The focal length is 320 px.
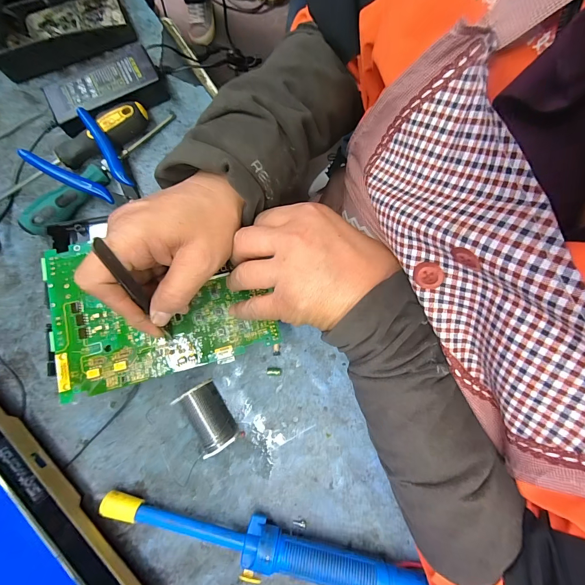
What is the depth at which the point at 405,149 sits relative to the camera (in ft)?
0.662

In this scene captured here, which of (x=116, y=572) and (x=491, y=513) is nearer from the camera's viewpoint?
(x=491, y=513)

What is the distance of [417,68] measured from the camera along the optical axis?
190 mm

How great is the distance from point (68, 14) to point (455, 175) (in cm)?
53.2

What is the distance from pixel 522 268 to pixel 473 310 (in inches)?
1.99

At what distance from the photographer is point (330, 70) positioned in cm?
28.5

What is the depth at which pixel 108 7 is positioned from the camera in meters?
0.417

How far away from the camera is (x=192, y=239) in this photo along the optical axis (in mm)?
222

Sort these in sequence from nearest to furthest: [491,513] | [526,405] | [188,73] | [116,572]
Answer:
[526,405]
[491,513]
[116,572]
[188,73]

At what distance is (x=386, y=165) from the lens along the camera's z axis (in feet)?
0.703

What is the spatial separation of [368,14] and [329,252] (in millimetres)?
191

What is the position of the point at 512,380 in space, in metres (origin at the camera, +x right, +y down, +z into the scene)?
(0.115, 0.046, 0.167)

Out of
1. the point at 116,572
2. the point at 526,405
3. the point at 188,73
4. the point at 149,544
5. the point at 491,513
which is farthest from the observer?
the point at 188,73

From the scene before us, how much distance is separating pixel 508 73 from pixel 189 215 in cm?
19.9

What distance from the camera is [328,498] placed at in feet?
1.006

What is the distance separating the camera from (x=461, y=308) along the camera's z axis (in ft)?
0.614

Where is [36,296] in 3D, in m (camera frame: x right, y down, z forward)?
(-0.280, 0.005, 0.347)

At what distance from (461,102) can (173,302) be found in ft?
0.724

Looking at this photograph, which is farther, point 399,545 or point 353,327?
point 399,545

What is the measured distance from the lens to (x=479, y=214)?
155mm

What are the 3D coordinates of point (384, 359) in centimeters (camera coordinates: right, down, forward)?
(6.0, 4.4, 20.7)

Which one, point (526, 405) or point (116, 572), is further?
point (116, 572)

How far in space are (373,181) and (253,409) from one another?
0.242 metres
